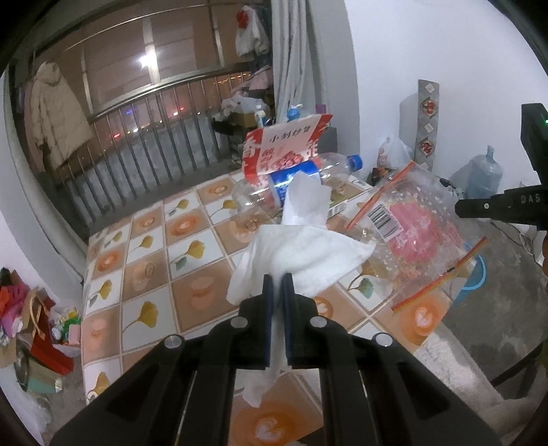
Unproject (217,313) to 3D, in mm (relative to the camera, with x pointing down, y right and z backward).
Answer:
(101, -70, -242)

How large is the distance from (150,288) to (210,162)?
2.226 meters

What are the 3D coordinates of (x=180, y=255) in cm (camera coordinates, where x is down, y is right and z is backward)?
(4.2, -16.1, -34.0)

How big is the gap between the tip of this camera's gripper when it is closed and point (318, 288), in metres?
0.039

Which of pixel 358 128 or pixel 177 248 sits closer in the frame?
pixel 177 248

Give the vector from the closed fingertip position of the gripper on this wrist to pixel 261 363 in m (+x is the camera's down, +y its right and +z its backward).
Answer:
(0.009, -0.004, 0.071)

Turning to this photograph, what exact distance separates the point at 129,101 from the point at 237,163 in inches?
54.70

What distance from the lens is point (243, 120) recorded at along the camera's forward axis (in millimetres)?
1500

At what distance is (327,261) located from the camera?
0.537ft

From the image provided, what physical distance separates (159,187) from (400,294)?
236.9cm

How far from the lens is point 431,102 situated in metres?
0.922

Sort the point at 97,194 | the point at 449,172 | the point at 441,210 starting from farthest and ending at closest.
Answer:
the point at 97,194, the point at 449,172, the point at 441,210

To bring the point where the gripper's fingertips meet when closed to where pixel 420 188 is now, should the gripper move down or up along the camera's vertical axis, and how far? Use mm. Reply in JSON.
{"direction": "up", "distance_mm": 88}

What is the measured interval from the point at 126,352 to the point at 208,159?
2.315m

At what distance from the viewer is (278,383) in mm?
165

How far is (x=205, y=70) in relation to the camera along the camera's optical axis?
170.3 centimetres

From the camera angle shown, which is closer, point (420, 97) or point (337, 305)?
point (337, 305)

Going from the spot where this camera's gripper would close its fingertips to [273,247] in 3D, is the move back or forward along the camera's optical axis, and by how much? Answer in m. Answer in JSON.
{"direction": "forward", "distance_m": 0.021}

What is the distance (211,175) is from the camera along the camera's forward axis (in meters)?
2.030

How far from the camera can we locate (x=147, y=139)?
1.765 metres

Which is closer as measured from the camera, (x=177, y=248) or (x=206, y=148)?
(x=177, y=248)

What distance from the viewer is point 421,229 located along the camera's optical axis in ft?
0.661

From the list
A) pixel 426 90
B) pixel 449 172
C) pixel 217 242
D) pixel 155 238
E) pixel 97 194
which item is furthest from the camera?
pixel 97 194

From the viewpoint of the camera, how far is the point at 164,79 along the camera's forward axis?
1.561 metres

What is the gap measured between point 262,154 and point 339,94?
47.31 inches

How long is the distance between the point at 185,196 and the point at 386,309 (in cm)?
51.8

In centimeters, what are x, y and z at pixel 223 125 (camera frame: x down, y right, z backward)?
(-91.4, -44.2, -165.2)
